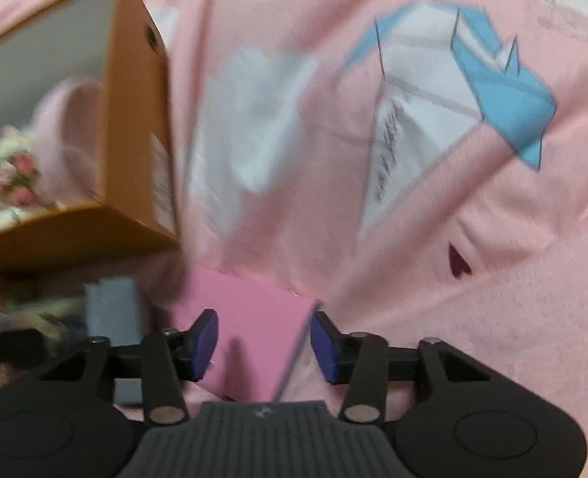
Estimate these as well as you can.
Question: Looking at this photo, what's the depth of the point at (345,9) in inches?
Answer: 6.3

Question: Looking at this photo, what's the depth of the point at (269,43) in inches?
Answer: 7.0

Question: Looking at this photo, what's the depth of the point at (293,281) in inches?
Answer: 8.4

Question: Looking at this photo, what's the depth of the point at (515,150) in inches?
Answer: 4.5

